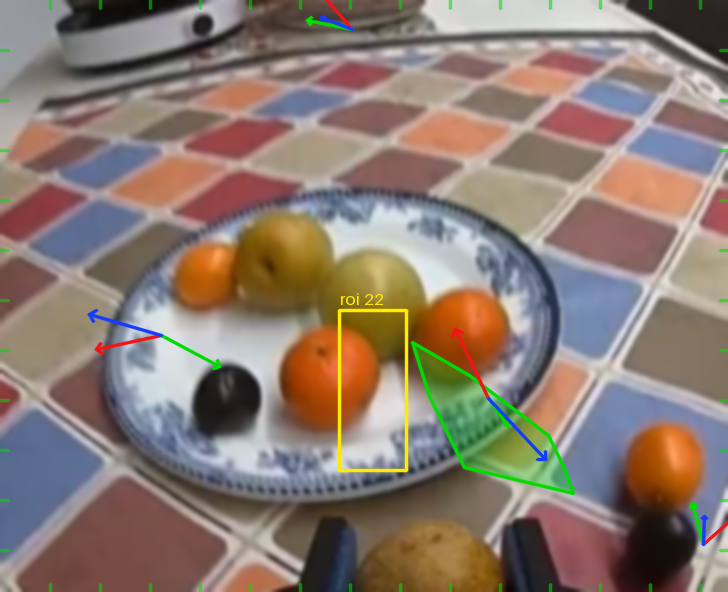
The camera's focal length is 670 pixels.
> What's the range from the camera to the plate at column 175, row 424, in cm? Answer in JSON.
{"answer_cm": 27.1}
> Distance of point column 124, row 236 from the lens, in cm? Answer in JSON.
{"answer_cm": 41.9}
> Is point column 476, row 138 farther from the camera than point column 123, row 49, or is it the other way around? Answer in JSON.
{"answer": "point column 123, row 49"}
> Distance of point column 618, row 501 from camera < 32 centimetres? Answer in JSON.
{"answer": true}
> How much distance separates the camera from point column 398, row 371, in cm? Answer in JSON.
{"answer_cm": 29.6}
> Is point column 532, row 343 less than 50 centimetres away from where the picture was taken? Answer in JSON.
{"answer": true}
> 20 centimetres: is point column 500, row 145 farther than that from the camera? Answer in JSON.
{"answer": true}
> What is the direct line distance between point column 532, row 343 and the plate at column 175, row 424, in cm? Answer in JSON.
{"answer_cm": 15.9}
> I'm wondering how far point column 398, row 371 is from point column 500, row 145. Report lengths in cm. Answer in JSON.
{"answer_cm": 24.9}
